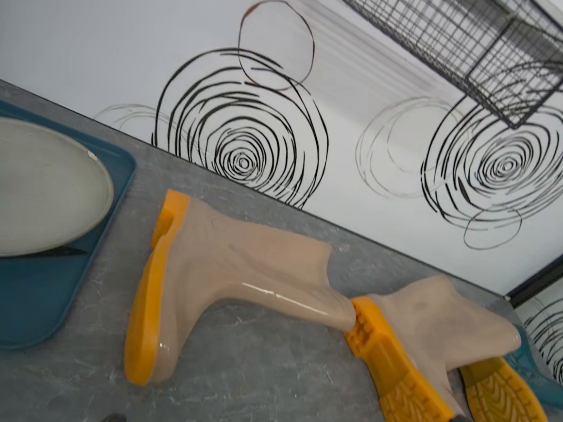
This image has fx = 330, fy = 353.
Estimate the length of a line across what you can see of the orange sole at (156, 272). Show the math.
True size ≈ 21.5 cm
Edge pixels: (133, 383), (174, 191)
Size in the image = sqrt((174 - 133)^2 + (383 - 191)^2) = 196 px
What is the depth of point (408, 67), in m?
0.522
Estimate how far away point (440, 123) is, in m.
0.576
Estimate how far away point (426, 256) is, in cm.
76.8
